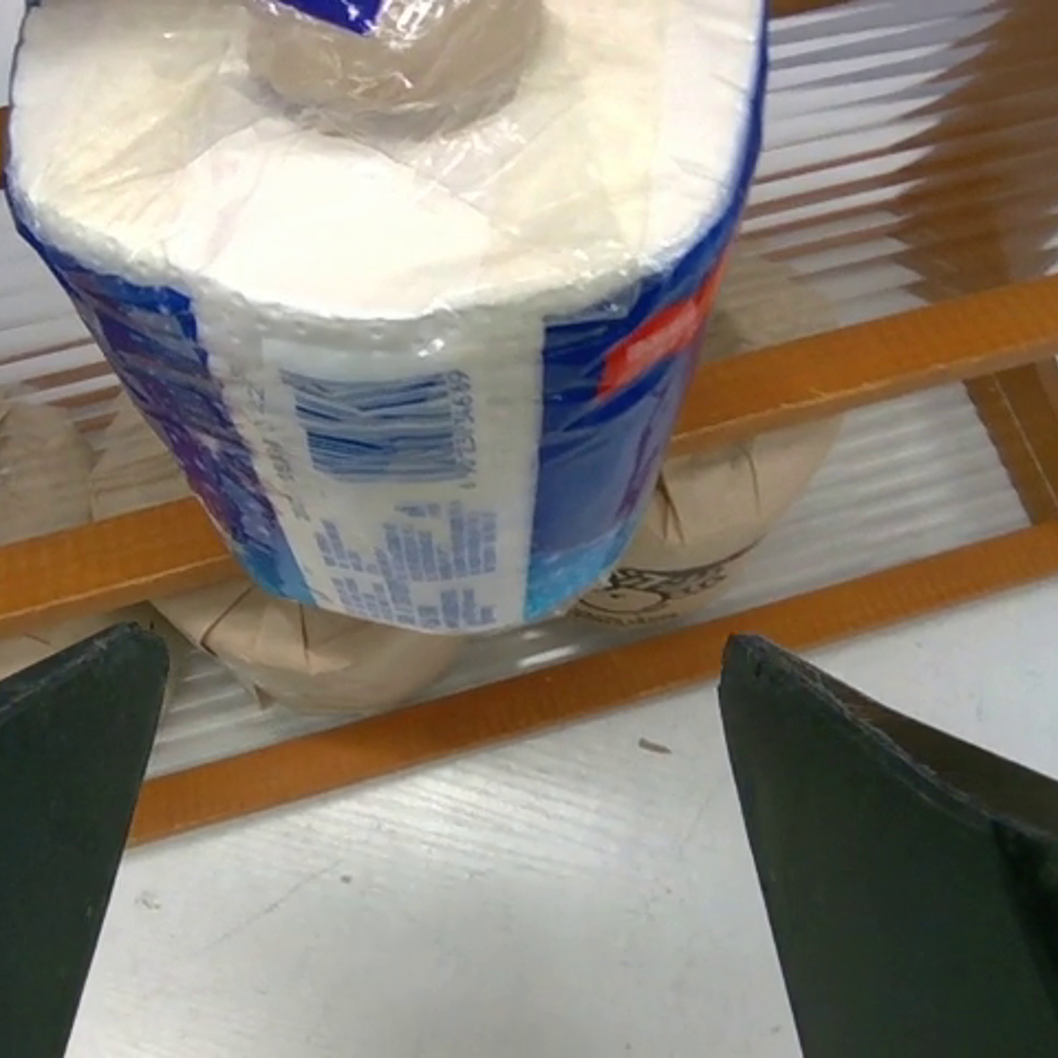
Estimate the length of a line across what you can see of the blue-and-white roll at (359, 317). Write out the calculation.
Physical size ~ 8.4 cm
Opposite edges: (82, 317), (706, 317)
Size in pixels = 706 - 82 = 624 px
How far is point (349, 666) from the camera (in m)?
0.242
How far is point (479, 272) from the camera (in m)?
0.111
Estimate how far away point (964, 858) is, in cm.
7.4
